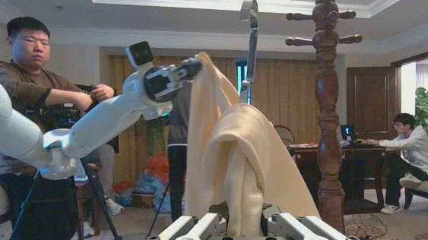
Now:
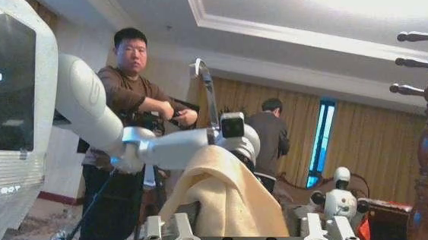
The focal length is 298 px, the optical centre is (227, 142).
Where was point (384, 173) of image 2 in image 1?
[303, 119]
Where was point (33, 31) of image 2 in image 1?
out of view
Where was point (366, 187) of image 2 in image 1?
[291, 135]
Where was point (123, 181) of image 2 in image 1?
[51, 182]
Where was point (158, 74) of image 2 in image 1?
[61, 62]
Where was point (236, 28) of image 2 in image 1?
[136, 0]
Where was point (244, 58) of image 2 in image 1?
[151, 30]
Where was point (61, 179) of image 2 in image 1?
out of view
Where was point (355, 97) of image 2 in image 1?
[266, 53]
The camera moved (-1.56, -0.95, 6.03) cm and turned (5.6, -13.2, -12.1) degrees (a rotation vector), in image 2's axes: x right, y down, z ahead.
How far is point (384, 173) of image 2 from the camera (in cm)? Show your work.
Same point in image 1: (303, 119)
Lens distortion: small
With the camera's turn undone = (303, 119) rotated by (-5.6, 13.2, 12.1) degrees = (382, 173)
Parallax in x = 382 − 384 = -2 px, too small to triangulate
Estimated depth ≈ 485.9 cm
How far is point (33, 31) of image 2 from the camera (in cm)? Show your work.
Same point in image 1: out of view, so can't triangulate
Estimated depth ≈ 32.9 cm
